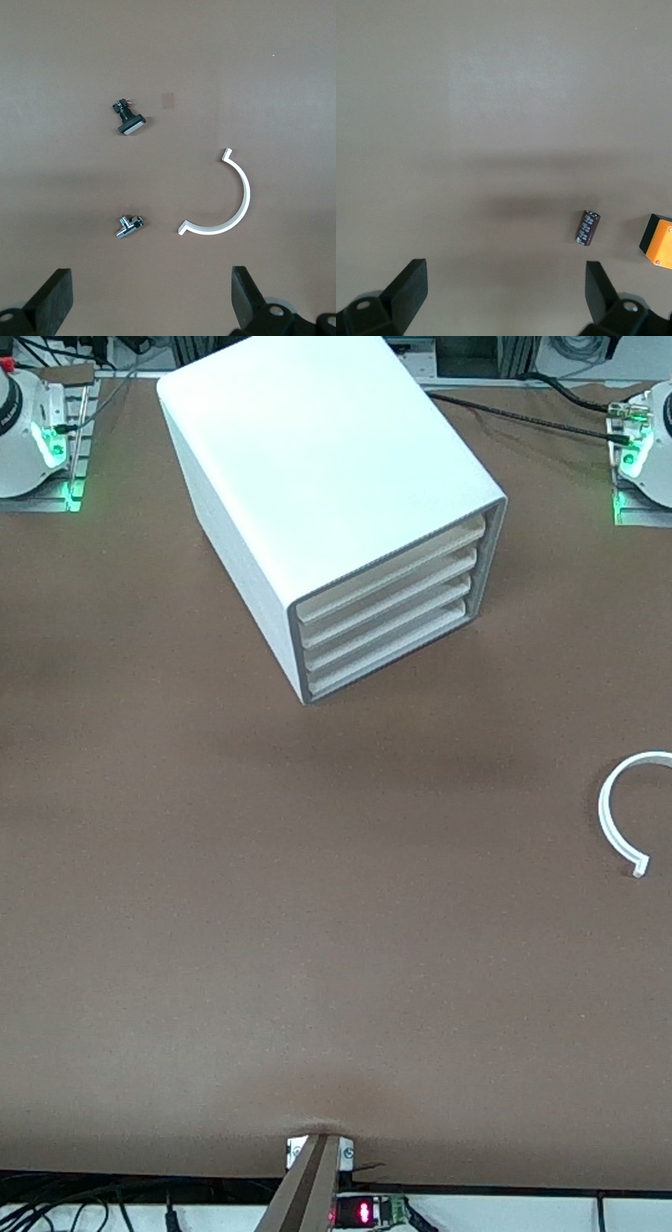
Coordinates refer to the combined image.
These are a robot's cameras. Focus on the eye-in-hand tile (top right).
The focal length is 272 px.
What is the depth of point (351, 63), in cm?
46.8
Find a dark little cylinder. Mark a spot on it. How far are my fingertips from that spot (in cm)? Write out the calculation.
Where the fingertips would meet: at (508, 267), depth: about 16.4 cm
Dark little cylinder: at (586, 227), depth: about 50.5 cm
Ahead = object depth - fingertip depth = 50.5 - 16.4 = 34.1 cm
Right of the fingertips: about 12.2 cm
Down from the fingertips: about 5.0 cm
Distance = sqrt(ahead^2 + right^2 + down^2) = sqrt(34.1^2 + 12.2^2 + 5.0^2) = 36.6 cm
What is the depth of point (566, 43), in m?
0.465
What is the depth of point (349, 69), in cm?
47.0
